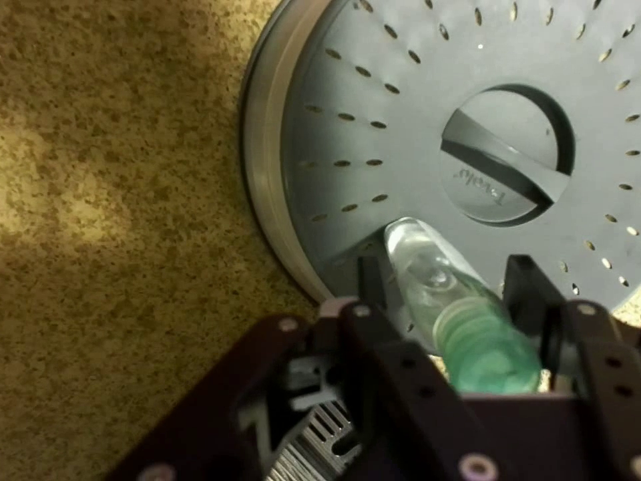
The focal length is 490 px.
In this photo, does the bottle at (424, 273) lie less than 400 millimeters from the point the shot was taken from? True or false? true
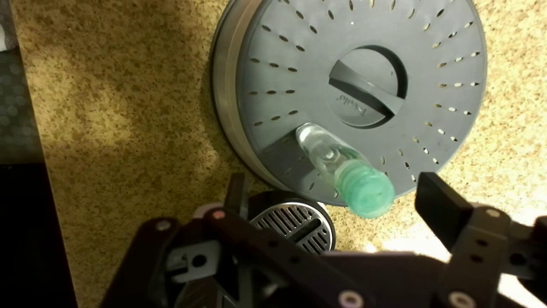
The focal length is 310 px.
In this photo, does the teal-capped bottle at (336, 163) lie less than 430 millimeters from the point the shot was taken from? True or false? true
